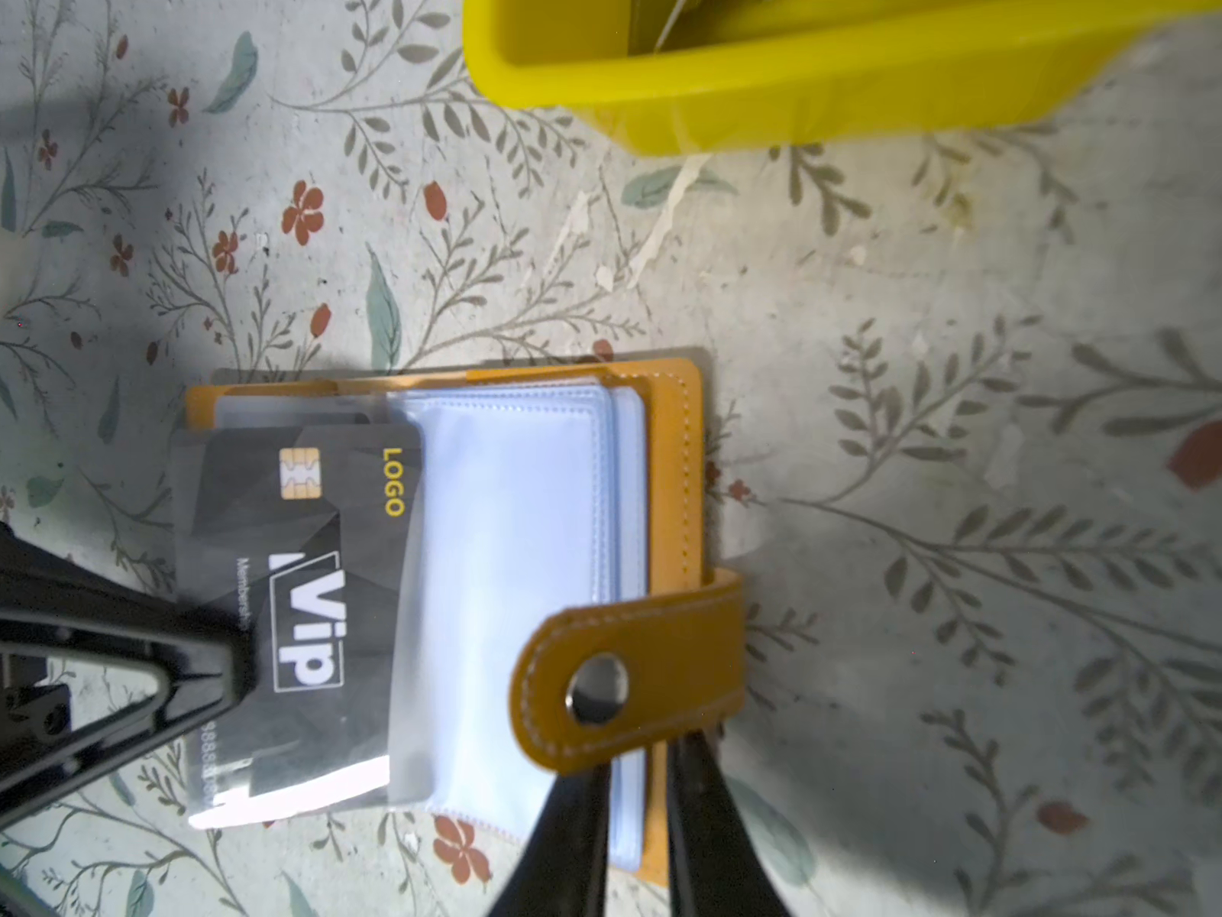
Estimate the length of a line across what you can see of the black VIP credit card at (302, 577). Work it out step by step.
Real size ~ 7.8 cm
Edge pixels: (294, 427), (313, 778)
Size in pixels = sqrt((313 - 294)**2 + (778 - 427)**2) = 352 px
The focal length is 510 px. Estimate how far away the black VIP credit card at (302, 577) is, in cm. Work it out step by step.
Depth = focal length * real size / size in pixels = 510 * 7.8 / 352 = 11.3 cm
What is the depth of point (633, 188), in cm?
10.9
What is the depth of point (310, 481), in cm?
12.0
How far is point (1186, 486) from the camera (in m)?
0.079
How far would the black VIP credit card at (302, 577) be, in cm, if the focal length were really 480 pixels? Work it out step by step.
Depth = focal length * real size / size in pixels = 480 * 7.8 / 352 = 10.6 cm
